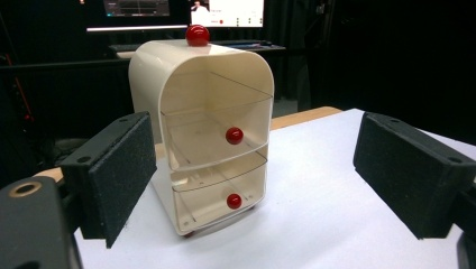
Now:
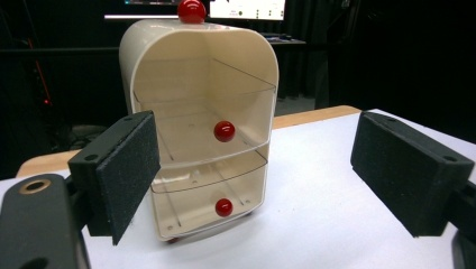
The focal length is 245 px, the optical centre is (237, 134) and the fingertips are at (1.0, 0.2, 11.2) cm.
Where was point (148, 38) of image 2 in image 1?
[167, 64]
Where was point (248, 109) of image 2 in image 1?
[247, 115]
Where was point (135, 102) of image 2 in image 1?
[159, 117]
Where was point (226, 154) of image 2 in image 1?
[232, 155]
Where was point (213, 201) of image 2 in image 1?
[224, 196]
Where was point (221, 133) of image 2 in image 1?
[233, 137]
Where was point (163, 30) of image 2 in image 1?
[179, 56]
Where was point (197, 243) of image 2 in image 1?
[210, 236]
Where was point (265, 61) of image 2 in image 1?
[263, 75]
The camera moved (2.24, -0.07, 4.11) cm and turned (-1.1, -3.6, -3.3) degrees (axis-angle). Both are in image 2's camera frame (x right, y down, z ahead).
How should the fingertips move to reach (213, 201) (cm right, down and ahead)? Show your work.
Match in image 1: (224, 196)
Lens distortion: small
Corrected for the turn = (224, 196) rotated by (1.1, 3.6, 3.3) degrees = (236, 191)
Shift in x = 236 - 213 = 23 px
Pixels from centre = 236 - 237 = -1 px
Depth = (focal length × move right - pixels from centre × move ahead) / shift = (245 × 2.24 - (-1) × 4.11) / 23 = (548.8 - (-4.11)) / 23 = 552.91 / 23 = 24.0 cm
Right of the camera = (x - centre x) × depth / focal length = (213 - 237) × 24.0 / 245 = -2.4 cm
Down from the camera = (y - centre y) × depth / focal length = (201 - 134) × 24.0 / 245 = 6.6 cm
From the fingertips = (right, down, depth) - fingertips = (-2.4, 6.6, 24.0) - (1.0, 0.2, 11.2) = (-3.4, 6.4, 12.8) cm
Between the fingers? no
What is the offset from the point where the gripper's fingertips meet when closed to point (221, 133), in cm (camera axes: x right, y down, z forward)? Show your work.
Match in image 1: (233, 137)
Lens distortion: small
Corrected for the turn = (233, 137) rotated by (1.1, 3.6, 3.3) degrees = (248, 133)
Shift in x = 248 - 221 = 27 px
Pixels from centre = 248 - 237 = 11 px
Depth = (focal length × move right - pixels from centre × move ahead) / shift = (245 × 2.24 - 11 × 4.11) / 27 = (548.8 - 45.21) / 27 = 503.59 / 27 = 18.7 cm
Right of the camera = (x - centre x) × depth / focal length = (221 - 237) × 18.7 / 245 = -1.2 cm
Down from the camera = (y - centre y) × depth / focal length = (133 - 134) × 18.7 / 245 = -0.1 cm
From the fingertips = (right, down, depth) - fingertips = (-1.2, -0.1, 18.7) - (1.0, 0.2, 11.2) = (-2.2, -0.3, 7.5) cm
Between the fingers? no
